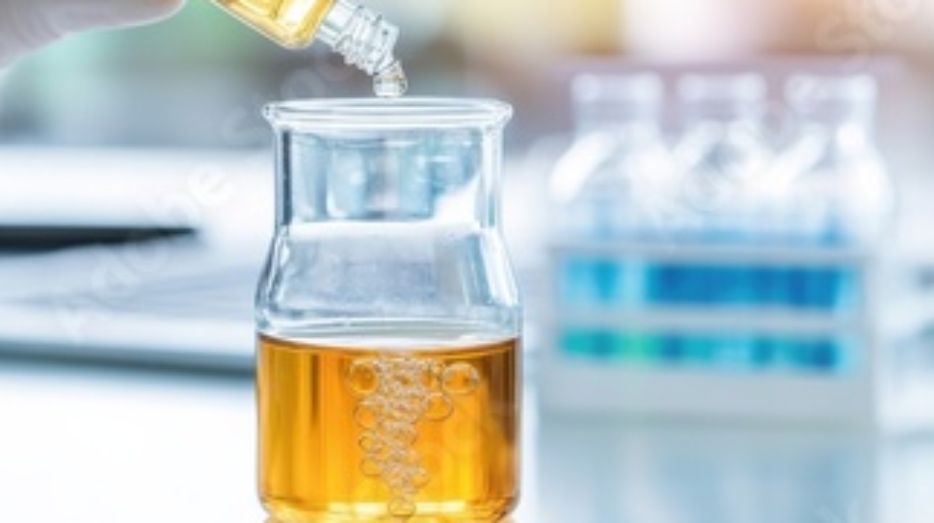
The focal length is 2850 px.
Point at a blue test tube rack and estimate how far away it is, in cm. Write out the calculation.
Pixel: (712, 322)
Endpoints: (539, 319), (886, 325)
Apparent span = √((886 - 539)² + (325 - 319)²) = 347 px
Actual span ≈ 10.5 cm
Depth = focal length · actual span / apparent span = 2850 · 10.5 / 347 = 86.2 cm
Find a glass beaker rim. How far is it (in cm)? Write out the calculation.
Pixel: (388, 114)
Endpoints: (264, 114), (513, 111)
Apparent span = √((513 - 264)² + (114 - 111)²) = 249 px
Actual span ≈ 6.2 cm
Depth = focal length · actual span / apparent span = 2850 · 6.2 / 249 = 71.0 cm
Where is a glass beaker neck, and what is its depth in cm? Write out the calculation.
Pixel: (388, 160)
Endpoints: (279, 160), (498, 163)
Apparent span = √((498 - 279)² + (163 - 160)²) = 219 px
Actual span ≈ 5.6 cm
Depth = focal length · actual span / apparent span = 2850 · 5.6 / 219 = 72.9 cm
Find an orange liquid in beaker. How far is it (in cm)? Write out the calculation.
Pixel: (388, 431)
Endpoints: (258, 429), (516, 434)
Apparent span = √((516 - 258)² + (434 - 429)²) = 258 px
Actual span ≈ 6.4 cm
Depth = focal length · actual span / apparent span = 2850 · 6.4 / 258 = 70.7 cm
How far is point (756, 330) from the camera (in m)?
0.855
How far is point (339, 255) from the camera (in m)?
0.730
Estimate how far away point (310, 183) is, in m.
0.734
